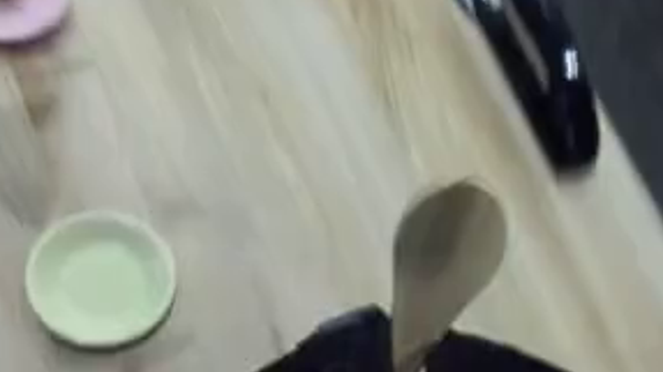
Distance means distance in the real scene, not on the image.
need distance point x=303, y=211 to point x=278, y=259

~1.5in.

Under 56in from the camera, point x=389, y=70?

Yes.

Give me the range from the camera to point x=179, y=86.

~22.4in.

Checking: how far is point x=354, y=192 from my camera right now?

~22.3in.

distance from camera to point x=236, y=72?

~23.0in.

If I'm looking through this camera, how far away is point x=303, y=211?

~21.7in.

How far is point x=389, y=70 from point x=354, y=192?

~4.2in.

